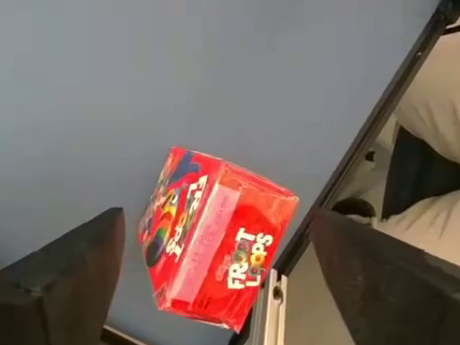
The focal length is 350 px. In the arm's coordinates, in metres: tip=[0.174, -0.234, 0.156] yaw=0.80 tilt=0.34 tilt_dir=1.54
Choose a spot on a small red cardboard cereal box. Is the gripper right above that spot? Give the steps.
Small red cardboard cereal box: pixel (212, 224)
Spot straight below the gripper: (150, 161)
Gap right in the picture ~ 0.011 m
Gap up in the picture ~ -0.013 m
Picture right, in the arm's axes = (cos(yaw), sin(yaw)) = (cos(0.80), sin(0.80)) = (0.697, 0.717)
Picture up, in the arm's axes = (-sin(yaw), cos(yaw)) = (-0.717, 0.697)
Move = gap right * picture right + gap up * picture up = 0.011 * (0.697, 0.717) + (-0.013) * (-0.717, 0.697) = (0.017, -0.001) m
Goal = tip + move = (0.174, -0.234) + (0.017, -0.001) = (0.191, -0.235) m
Length of the move = sqrt(0.017**2 + (-0.001)**2) = 0.017 m
Lined up (within 0.02 m)? 0.017 < 0.02, so yes
